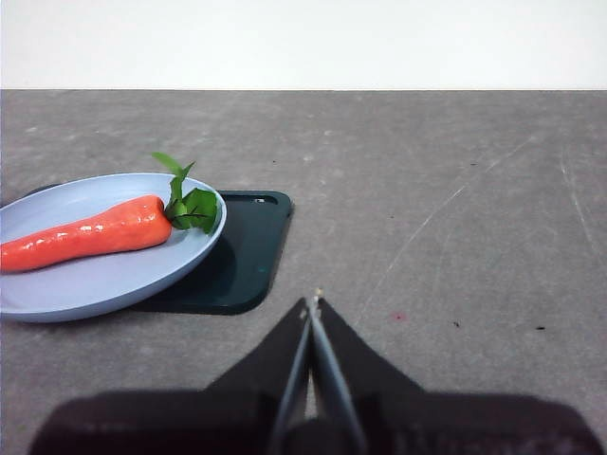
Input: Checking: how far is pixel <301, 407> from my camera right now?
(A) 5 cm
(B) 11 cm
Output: B
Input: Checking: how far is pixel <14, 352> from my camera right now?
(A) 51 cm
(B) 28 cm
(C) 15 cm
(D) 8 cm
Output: B
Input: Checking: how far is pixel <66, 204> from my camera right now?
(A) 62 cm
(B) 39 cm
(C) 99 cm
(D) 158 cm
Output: B
